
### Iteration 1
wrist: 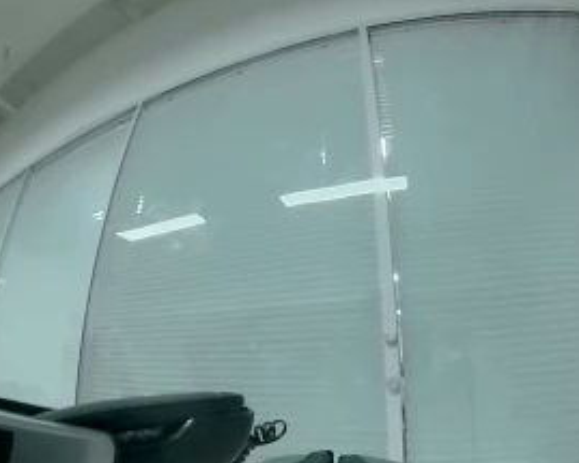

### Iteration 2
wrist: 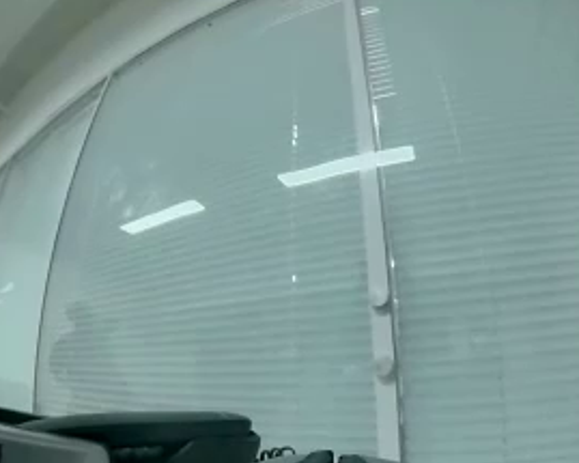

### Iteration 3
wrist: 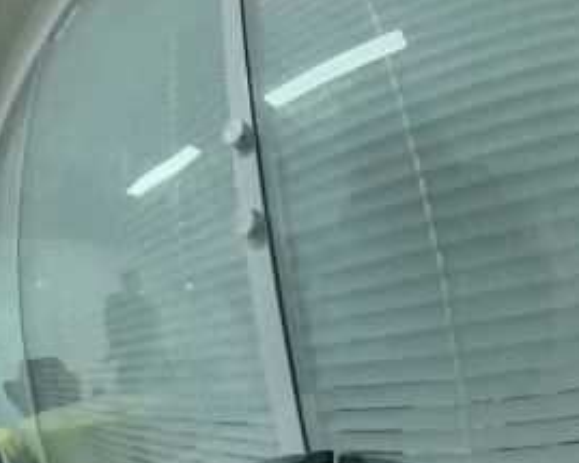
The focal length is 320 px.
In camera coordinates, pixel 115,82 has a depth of 648 mm.
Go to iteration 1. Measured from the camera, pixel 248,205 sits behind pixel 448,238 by 267 mm.
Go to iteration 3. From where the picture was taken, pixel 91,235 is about 609 mm away.
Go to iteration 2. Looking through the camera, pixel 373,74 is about 698 mm away.
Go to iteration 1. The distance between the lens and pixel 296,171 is 982 mm.
